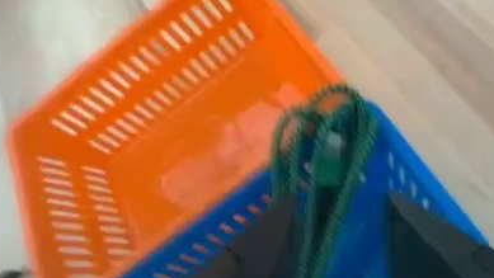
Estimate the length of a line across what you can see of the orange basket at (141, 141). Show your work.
Real size ≈ 14.8 cm
Opposite edges: (25, 234), (292, 19)
Apparent size = √((292 − 25)² + (234 − 19)²) = 343 px
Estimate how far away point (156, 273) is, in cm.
16.2
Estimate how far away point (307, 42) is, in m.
0.166
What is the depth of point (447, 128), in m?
0.194
